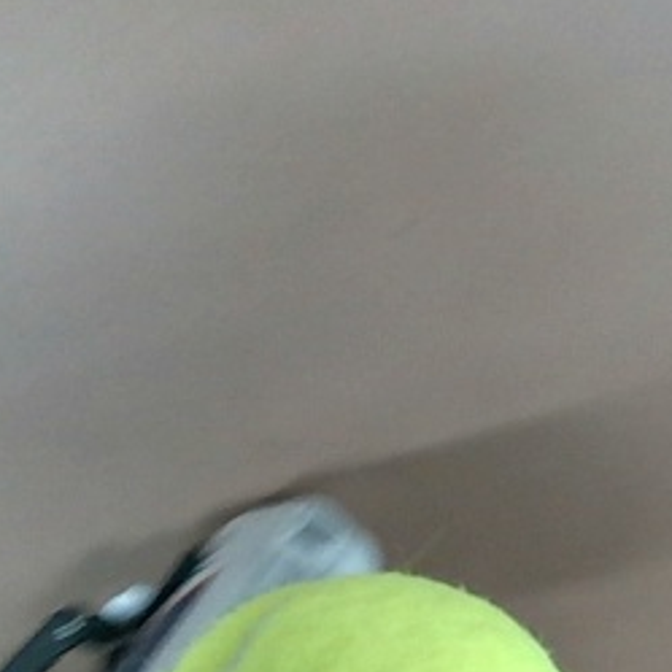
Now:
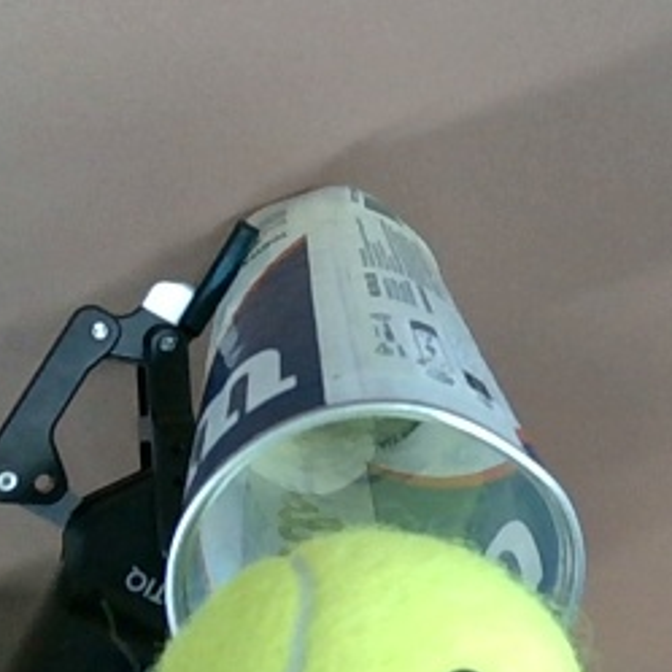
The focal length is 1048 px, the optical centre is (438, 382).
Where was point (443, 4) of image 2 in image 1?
[421, 389]
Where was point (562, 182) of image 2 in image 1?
[513, 535]
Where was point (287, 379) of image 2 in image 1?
out of view
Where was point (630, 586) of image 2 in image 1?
out of view
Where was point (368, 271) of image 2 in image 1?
hidden
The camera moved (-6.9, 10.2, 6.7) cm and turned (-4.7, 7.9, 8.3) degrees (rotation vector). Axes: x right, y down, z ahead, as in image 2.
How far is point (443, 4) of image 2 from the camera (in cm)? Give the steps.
Same point in image 1: (421, 389)
Lens distortion: small
Without the rotation = (421, 389) rotated by (4.7, -7.9, -8.3) degrees = (270, 316)
Shift in y = 316 - 4 = 312 px
Pixels from centre = 316 - 382 = -66 px
Depth = (focal length * move down - pixels from centre * move ahead) / shift = (1048 * 10.2 - (-66) * 6.7) / 312 = (10689.6 - (-442.2)) / 312 = 11131.8 / 312 = 35.7 cm
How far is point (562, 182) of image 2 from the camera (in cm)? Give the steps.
Same point in image 1: (513, 535)
Lens distortion: small
Without the rotation = (513, 535) rotated by (4.7, -7.9, -8.3) degrees = (384, 446)
Shift in y = 446 - 182 = 264 px
Pixels from centre = 446 - 382 = 64 px
Depth = (focal length * move down - pixels from centre * move ahead) / shift = (1048 * 10.2 - 64 * 6.7) / 264 = (10689.6 - 428.8) / 264 = 10260.8 / 264 = 38.9 cm
